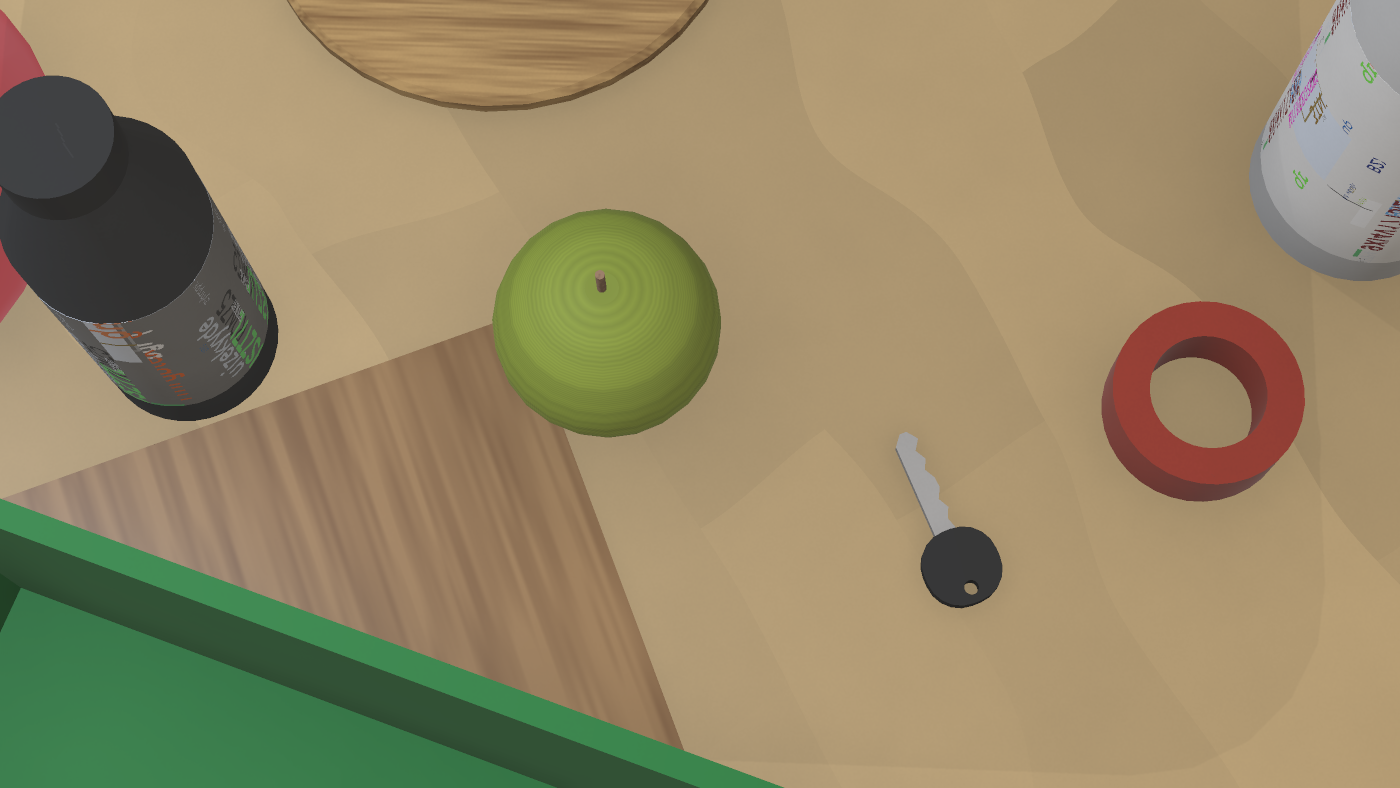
Question: Is it the bottle near column 130, row 252 or point column 229, row 669 that's closer to the camera? Tell me briefly.
Answer: It's the bottle near column 130, row 252.

Question: the camera and point column 292, row 783 less than 80 centimeters apart?
Answer: yes

Question: From this vantage point, how far off is point column 490, row 24? Roughly is fine. Tell me briefly.
Answer: The depth is 66 centimeters.

